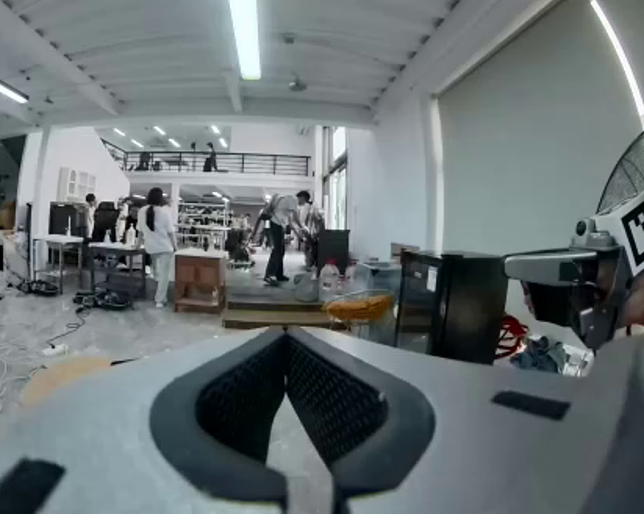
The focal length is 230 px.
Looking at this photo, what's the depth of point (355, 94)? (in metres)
2.665 m
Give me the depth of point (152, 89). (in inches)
81.1 in
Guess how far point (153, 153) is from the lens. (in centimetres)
437.9 cm
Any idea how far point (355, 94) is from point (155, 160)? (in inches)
193.2 in
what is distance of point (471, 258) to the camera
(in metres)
0.991 m
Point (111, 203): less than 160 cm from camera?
no
